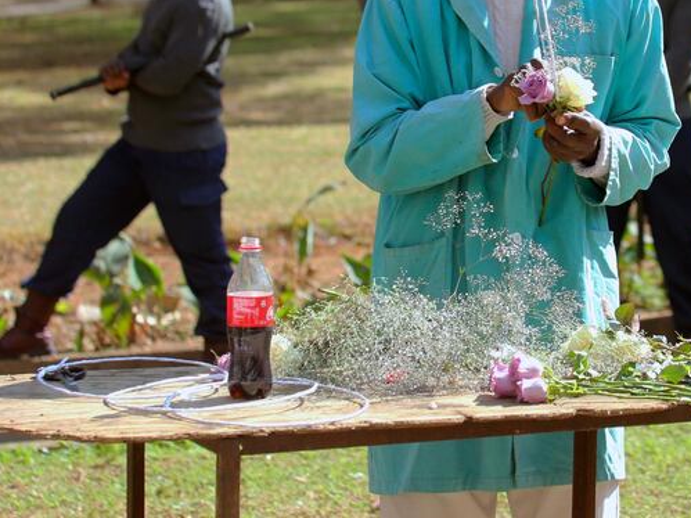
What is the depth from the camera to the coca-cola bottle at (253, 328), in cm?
574.2
